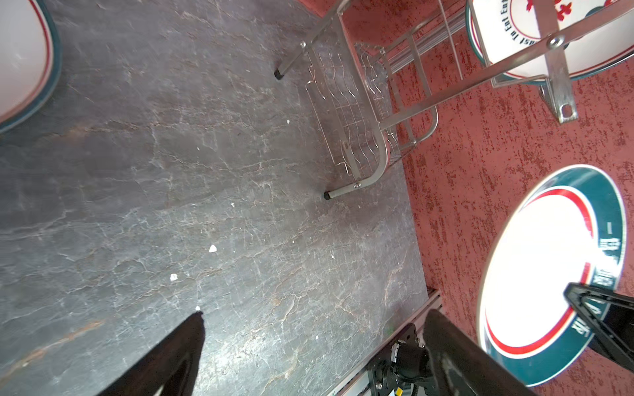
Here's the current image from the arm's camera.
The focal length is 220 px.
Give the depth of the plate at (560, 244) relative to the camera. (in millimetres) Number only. 226
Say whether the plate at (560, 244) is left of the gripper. Nope
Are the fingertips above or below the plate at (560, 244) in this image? Below
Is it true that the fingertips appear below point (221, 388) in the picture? Nope
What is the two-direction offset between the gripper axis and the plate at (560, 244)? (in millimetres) 249 right; 54 down
